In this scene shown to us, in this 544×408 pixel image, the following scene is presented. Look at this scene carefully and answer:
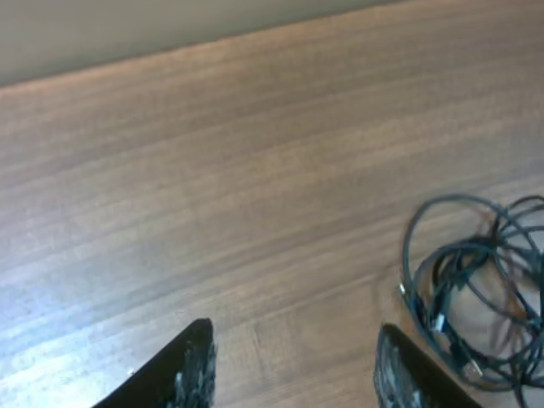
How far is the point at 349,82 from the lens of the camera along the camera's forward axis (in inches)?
16.54

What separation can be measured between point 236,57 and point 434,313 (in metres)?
0.31

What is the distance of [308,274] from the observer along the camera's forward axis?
359 millimetres

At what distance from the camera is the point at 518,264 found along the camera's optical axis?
1.177 ft

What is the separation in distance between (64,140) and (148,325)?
0.623ft

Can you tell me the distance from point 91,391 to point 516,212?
0.39 m

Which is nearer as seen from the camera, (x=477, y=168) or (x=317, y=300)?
(x=317, y=300)

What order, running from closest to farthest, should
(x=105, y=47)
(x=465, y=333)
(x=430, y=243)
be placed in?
(x=465, y=333) < (x=430, y=243) < (x=105, y=47)

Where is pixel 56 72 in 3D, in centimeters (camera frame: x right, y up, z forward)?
(-21.4, 13.2, 42.9)

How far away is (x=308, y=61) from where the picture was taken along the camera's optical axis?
1.406 feet

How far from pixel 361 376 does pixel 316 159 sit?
191 mm

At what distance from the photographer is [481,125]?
0.40 m

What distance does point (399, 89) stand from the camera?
0.42 meters

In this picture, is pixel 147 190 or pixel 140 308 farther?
pixel 147 190

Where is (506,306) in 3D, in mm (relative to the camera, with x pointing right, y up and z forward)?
(201, -87, 347)

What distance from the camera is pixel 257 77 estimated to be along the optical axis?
0.42 m

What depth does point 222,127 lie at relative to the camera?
0.40m
